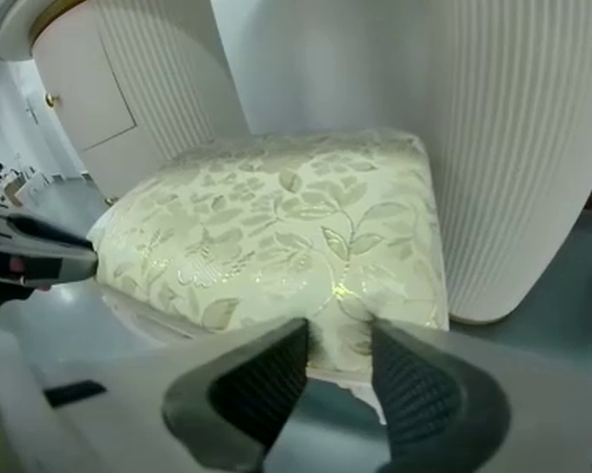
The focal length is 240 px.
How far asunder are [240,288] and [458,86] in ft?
0.918

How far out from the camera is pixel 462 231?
0.926 ft

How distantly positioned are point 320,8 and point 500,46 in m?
0.546

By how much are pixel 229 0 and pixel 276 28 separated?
7.46 inches

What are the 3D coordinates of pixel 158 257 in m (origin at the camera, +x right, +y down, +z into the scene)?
(-0.089, 0.015, 0.149)

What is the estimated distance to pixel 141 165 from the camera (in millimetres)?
386

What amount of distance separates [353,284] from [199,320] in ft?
0.285

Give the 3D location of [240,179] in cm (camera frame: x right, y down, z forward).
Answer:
(-4.1, -4.1, 16.9)

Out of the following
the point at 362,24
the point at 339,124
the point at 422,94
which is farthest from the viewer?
the point at 339,124

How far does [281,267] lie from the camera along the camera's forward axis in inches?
5.03

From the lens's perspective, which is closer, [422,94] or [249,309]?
[249,309]

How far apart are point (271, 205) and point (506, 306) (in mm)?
492

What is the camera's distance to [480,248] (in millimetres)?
277

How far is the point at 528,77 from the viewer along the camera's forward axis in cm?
11.8

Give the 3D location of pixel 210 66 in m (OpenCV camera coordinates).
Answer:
(-0.176, -0.315, 0.379)

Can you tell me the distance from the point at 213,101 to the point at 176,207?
1.128 ft

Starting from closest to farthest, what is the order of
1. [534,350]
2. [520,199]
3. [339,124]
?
[520,199], [534,350], [339,124]

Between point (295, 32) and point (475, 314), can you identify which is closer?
point (475, 314)

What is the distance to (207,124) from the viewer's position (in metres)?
0.409

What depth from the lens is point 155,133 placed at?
36.2 cm

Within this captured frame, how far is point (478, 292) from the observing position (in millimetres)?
336

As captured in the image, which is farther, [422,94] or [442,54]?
[422,94]

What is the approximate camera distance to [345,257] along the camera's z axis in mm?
121
